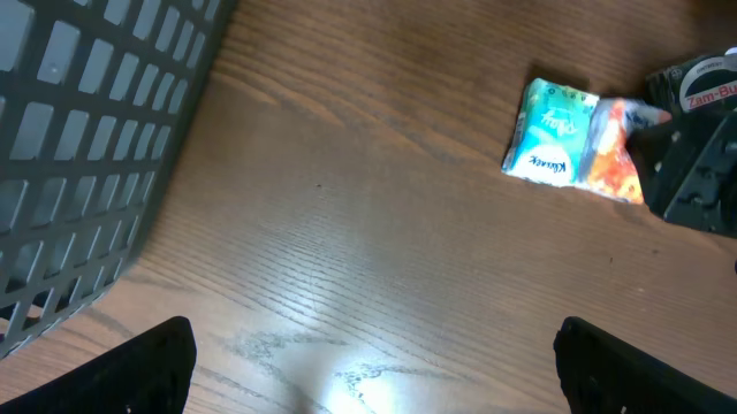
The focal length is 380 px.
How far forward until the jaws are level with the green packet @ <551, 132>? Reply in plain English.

209 mm ahead.

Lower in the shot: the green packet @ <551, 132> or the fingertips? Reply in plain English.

In the shot, the fingertips appear lower than the green packet @ <551, 132>.

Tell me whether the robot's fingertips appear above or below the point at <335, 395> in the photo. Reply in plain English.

The robot's fingertips appear above the point at <335, 395> in the photo.

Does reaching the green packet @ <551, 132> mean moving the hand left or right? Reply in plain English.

The answer is right.

